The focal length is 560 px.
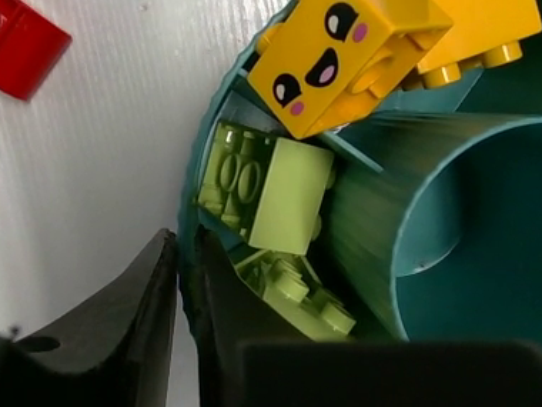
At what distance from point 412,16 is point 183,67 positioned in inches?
4.94

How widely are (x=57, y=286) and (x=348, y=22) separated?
17.4cm

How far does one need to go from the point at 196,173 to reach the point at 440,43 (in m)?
0.07

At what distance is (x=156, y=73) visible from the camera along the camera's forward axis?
218mm

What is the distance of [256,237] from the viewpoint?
15.3 cm

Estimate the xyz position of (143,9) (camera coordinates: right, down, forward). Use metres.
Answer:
(-0.050, -0.077, 0.213)

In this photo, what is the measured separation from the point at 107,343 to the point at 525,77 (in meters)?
0.14

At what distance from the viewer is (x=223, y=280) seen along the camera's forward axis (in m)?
0.11

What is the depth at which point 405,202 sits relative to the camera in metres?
0.12

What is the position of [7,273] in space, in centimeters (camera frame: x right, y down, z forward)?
(-11.0, 3.0, 22.5)

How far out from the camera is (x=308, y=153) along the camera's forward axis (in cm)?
15.2

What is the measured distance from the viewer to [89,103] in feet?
0.71

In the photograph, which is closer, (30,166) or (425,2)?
(425,2)

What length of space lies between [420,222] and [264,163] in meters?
0.08

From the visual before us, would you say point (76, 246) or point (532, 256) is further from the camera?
point (76, 246)

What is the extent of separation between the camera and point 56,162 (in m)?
0.22

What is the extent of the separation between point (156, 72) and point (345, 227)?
0.370 ft

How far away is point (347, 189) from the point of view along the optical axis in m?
0.15

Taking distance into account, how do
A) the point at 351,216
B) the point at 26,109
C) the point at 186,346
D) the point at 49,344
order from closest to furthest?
the point at 49,344
the point at 351,216
the point at 26,109
the point at 186,346

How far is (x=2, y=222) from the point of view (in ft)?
0.73

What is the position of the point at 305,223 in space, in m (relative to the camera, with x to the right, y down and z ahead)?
(0.009, 0.005, 0.158)

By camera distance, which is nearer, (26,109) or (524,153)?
(524,153)

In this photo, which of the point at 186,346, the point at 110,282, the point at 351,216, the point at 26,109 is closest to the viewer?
the point at 110,282
